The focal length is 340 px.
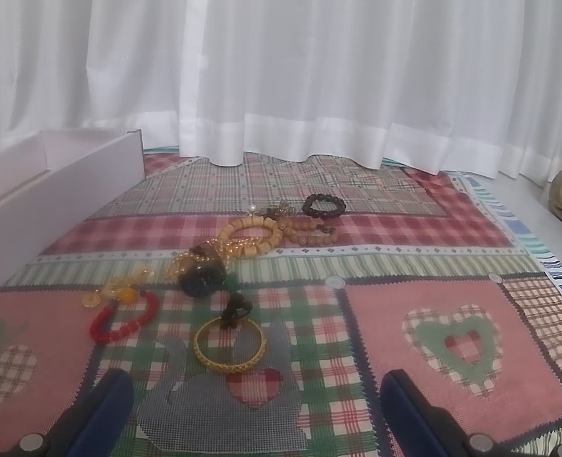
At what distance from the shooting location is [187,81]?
2.086 feet

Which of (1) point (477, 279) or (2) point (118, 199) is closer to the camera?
(1) point (477, 279)

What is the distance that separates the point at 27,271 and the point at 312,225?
400mm

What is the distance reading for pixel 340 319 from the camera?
33.2 cm

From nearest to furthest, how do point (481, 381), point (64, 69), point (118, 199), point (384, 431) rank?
1. point (384, 431)
2. point (481, 381)
3. point (118, 199)
4. point (64, 69)

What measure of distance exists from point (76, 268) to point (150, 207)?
0.168 m

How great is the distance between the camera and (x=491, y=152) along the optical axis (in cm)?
77.3

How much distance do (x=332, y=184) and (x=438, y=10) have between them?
472 millimetres

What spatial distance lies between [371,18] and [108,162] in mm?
576

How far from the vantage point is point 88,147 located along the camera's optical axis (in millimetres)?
598

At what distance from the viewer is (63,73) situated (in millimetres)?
589

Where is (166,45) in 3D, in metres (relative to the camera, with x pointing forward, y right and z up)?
(0.646, -0.238, 0.411)

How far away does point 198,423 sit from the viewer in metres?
0.222

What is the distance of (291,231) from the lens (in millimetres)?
453

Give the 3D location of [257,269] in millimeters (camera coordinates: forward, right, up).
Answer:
(397, -27, -48)

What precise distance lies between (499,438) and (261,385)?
224 millimetres

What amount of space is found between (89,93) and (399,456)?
0.811m

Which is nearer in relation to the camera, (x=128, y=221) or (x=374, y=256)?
(x=374, y=256)

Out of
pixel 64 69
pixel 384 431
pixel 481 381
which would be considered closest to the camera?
pixel 384 431

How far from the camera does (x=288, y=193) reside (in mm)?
579

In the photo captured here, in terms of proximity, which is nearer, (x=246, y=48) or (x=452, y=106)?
(x=246, y=48)

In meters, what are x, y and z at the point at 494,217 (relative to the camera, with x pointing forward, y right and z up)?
(0.586, 0.426, 0.036)

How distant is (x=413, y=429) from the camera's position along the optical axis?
8.0cm
